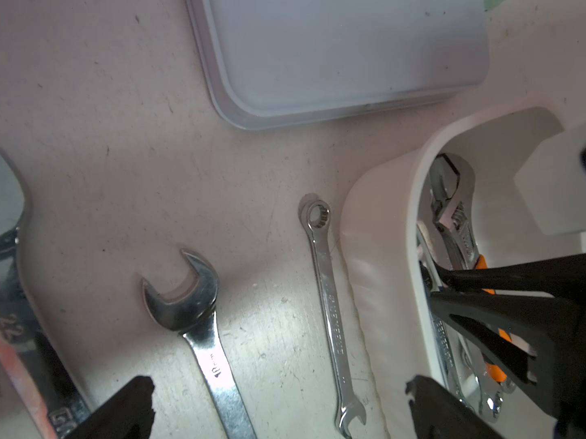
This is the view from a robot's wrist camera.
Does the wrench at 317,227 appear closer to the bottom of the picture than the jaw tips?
No.

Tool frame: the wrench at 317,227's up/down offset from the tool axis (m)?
Move 0.019 metres up.

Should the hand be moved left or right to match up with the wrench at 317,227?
I'm going with right.

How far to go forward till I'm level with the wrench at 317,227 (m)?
I'd say 0.090 metres.

